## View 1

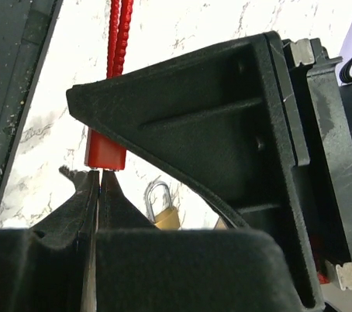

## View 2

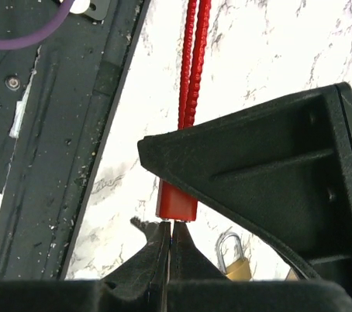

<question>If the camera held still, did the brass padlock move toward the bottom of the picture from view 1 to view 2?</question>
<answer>Yes</answer>
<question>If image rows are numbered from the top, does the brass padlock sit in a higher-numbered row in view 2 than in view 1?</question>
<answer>Yes</answer>
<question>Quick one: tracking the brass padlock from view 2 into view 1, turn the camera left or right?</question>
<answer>Left</answer>
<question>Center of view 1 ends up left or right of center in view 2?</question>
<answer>Right</answer>
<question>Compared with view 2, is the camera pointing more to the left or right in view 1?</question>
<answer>Right</answer>
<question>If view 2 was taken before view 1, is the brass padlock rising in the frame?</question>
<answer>Yes</answer>
